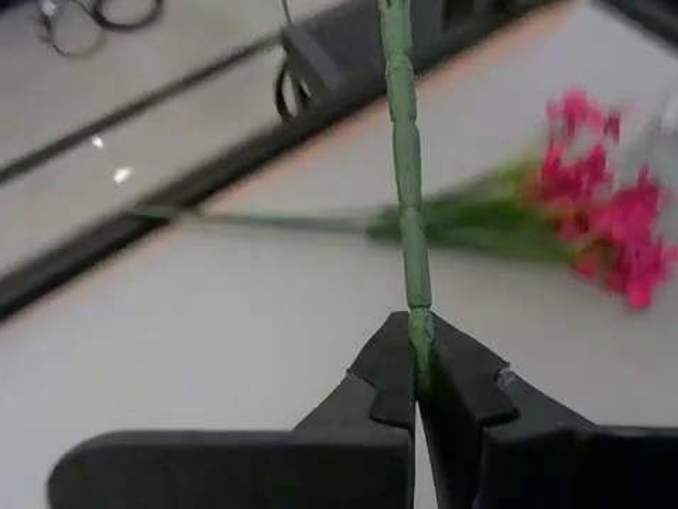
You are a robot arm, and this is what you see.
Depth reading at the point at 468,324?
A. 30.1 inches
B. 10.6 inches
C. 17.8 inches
B. 10.6 inches
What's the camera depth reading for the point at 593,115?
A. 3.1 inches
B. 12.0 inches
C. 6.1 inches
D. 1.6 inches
B. 12.0 inches
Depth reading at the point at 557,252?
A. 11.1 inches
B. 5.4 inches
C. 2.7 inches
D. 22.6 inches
A. 11.1 inches
